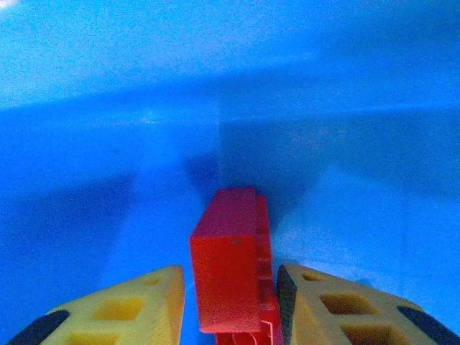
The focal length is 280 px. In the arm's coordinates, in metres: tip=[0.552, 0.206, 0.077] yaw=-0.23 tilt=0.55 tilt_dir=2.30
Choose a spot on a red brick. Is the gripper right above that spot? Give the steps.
Red brick: pixel (226, 267)
Spot straight below the gripper: (231, 279)
Gap right in the picture ≈ 0.004 m
Gap up in the picture ≈ 0.010 m
Picture right, in the arm's axes = (cos(yaw), sin(yaw)) = (cos(-0.23), sin(-0.23)) = (0.974, -0.228)
Picture up, in the arm's axes = (-sin(yaw), cos(yaw)) = (0.228, 0.974)
Move = gap right · picture right + gap up · picture up = 0.004 · (0.974, -0.228) + 0.010 · (0.228, 0.974) = (0.006, 0.009) m
Target = tip + move = (0.552, 0.206) + (0.006, 0.009) = (0.558, 0.215) m
Distance to move = √(0.006² + 0.009²) = 0.011 m
Lined up (within 0.02 m)? 0.011 < 0.02, so yes
